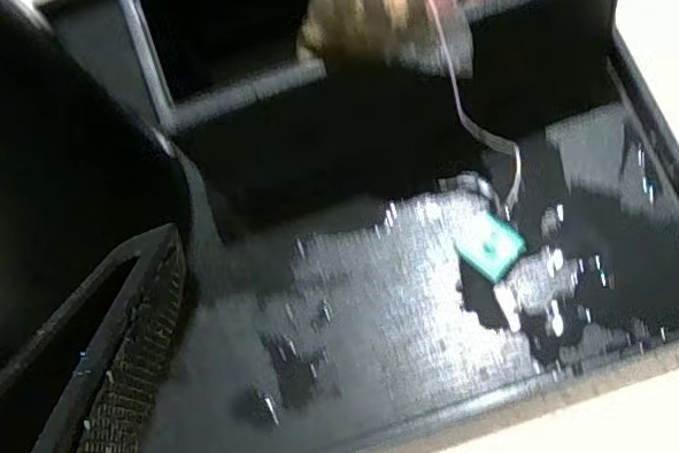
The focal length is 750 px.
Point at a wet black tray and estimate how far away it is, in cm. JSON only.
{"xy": [355, 345], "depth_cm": 27.6}
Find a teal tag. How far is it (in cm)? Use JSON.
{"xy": [487, 242], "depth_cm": 27.8}
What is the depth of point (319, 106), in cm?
26.1
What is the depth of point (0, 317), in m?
0.245
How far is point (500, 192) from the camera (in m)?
0.284
